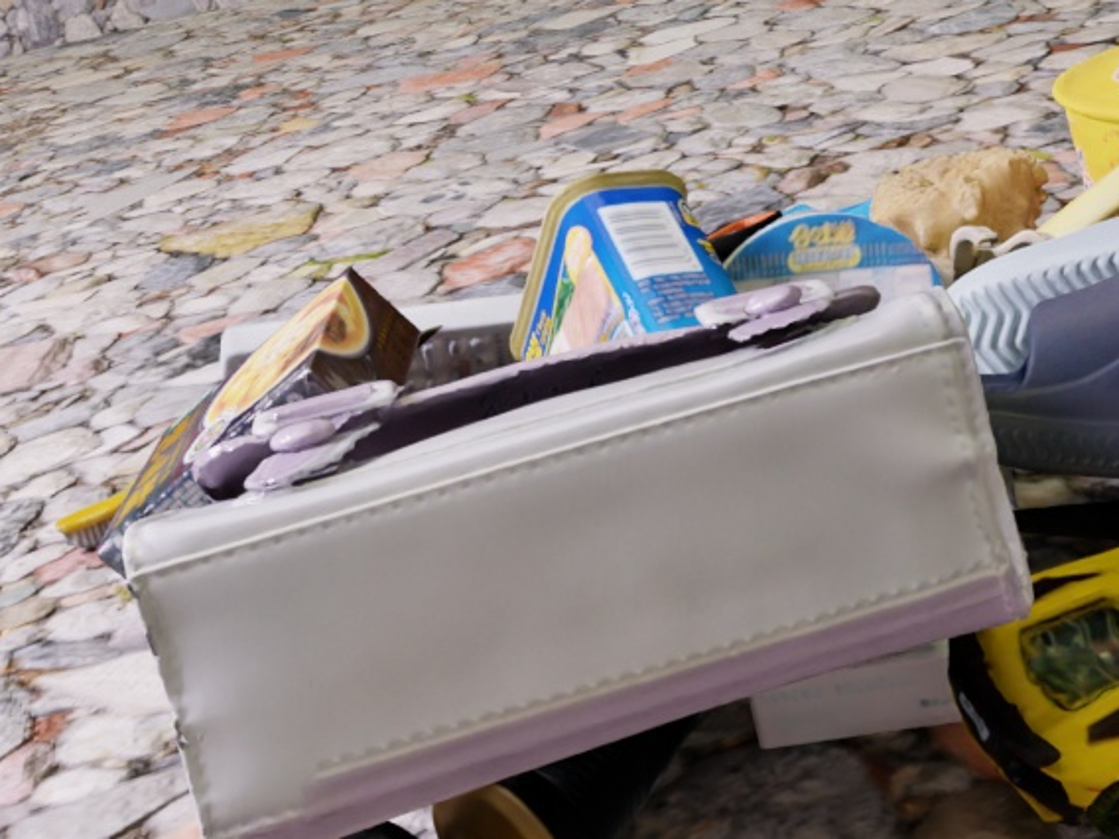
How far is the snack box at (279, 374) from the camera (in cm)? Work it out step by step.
Edges: (103, 557), (397, 307)
Actual span parallel to the image plane ~ 15.2 cm
Span in pixels = sqrt((397 - 103)**2 + (557 - 307)**2) = 386 px
Focal length ~ 1810 px
Depth = focal length * actual span / span in pixels = 1810 * 15.2 / 386 = 71.3 cm
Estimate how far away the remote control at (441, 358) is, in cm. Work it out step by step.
Edges: (218, 366), (510, 335)
Actual span parallel to the image plane ~ 12.9 cm
Span in pixels = sqrt((510 - 218)**2 + (366 - 335)**2) = 294 px
Depth = focal length * actual span / span in pixels = 1810 * 12.9 / 294 = 79.4 cm
